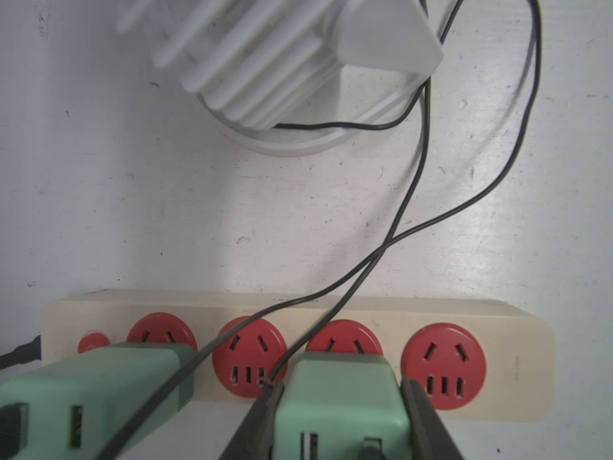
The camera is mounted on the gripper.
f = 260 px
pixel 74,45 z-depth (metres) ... 0.150
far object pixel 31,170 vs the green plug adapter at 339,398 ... pixel 31,170
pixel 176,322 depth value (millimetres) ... 117
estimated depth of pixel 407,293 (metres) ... 0.134
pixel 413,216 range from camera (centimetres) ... 13.4
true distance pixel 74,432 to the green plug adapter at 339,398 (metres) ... 0.078
